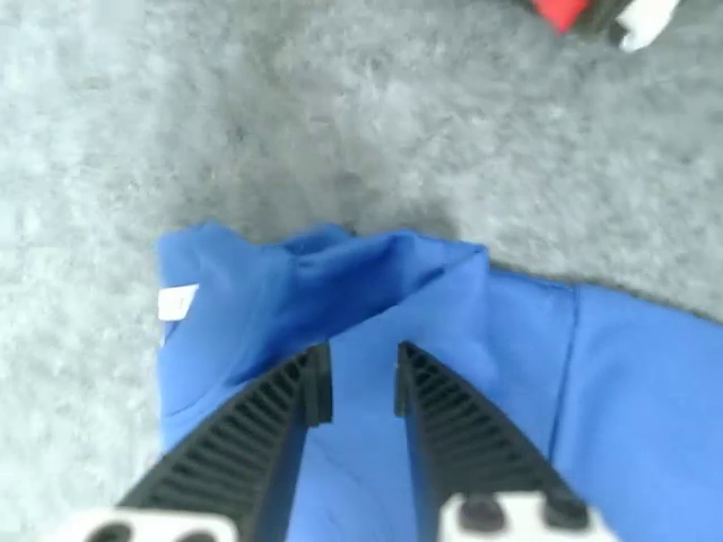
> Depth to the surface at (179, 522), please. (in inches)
2.9in
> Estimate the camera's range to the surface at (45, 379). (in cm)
21.1cm
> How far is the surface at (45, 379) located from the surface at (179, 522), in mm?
171mm
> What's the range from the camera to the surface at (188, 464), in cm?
8.8cm
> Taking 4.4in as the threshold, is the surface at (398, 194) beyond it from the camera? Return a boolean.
True
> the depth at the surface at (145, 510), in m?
0.077m
